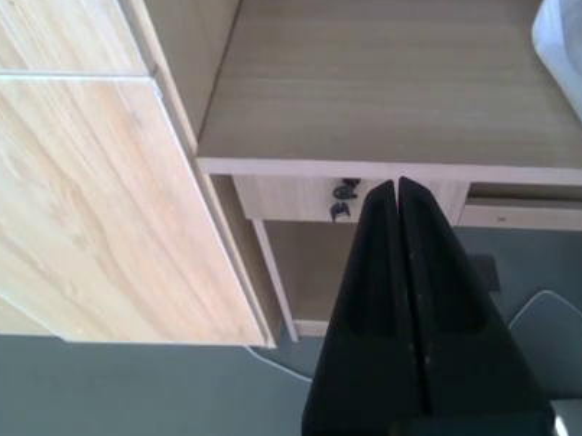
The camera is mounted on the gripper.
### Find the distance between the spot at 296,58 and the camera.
The z-distance from the camera to the spot at 296,58 is 60.8 centimetres.

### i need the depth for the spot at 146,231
The depth of the spot at 146,231 is 67.4 centimetres.

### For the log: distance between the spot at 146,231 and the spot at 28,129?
In the real scene, the spot at 146,231 and the spot at 28,129 are separated by 19.8 centimetres, point to point.

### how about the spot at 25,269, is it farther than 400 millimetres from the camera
Yes.

